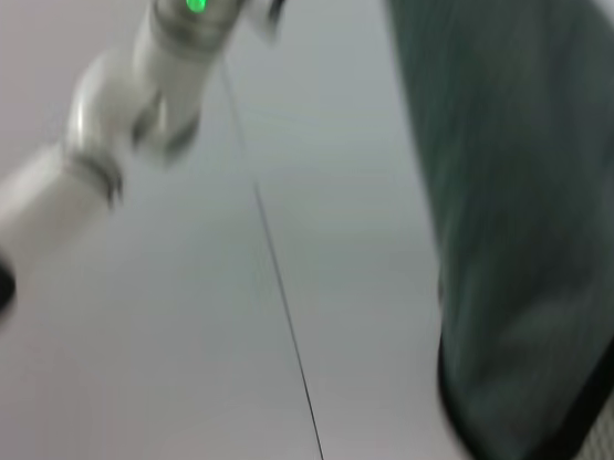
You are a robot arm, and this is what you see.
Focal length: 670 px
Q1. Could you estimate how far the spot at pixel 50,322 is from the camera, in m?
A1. 0.706 m.

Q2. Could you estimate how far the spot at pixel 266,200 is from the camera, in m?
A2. 0.750 m.

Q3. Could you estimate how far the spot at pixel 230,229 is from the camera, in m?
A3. 0.741 m.

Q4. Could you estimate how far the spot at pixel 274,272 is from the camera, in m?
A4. 0.741 m.

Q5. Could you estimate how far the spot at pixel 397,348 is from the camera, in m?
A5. 0.745 m.

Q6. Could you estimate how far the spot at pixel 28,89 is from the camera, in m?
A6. 0.733 m.

